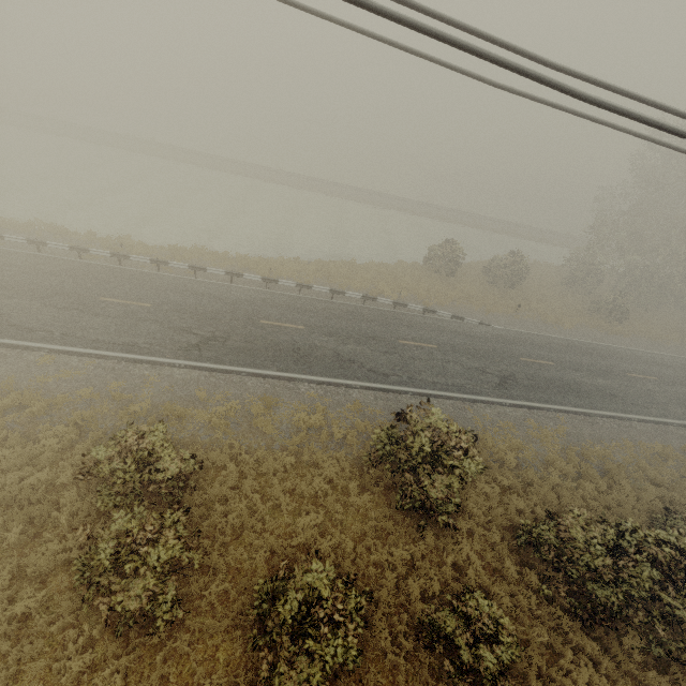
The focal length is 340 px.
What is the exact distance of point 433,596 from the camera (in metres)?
9.41

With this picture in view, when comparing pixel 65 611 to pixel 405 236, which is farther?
pixel 405 236

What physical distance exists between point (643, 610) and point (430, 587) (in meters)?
6.27

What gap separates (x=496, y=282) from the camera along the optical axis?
28422 mm

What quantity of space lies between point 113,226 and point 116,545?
79.2 feet

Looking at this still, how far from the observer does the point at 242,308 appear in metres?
18.0

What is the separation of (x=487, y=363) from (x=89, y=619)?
59.5 ft

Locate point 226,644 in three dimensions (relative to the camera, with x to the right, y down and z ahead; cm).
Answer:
(-263, 681, 774)

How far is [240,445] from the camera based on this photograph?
38.7 ft

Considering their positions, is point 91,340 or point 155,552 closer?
point 155,552

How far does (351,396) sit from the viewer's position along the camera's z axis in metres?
14.8

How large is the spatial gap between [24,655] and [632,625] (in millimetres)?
14821

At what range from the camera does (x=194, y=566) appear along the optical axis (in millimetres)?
8469

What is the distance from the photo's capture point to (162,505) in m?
9.83

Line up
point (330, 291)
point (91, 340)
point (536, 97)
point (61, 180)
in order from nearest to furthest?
point (536, 97) < point (91, 340) < point (330, 291) < point (61, 180)

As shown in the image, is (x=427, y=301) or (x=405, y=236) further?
(x=405, y=236)

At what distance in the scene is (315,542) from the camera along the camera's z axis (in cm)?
985

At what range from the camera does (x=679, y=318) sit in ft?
106

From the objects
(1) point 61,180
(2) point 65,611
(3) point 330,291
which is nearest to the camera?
(2) point 65,611
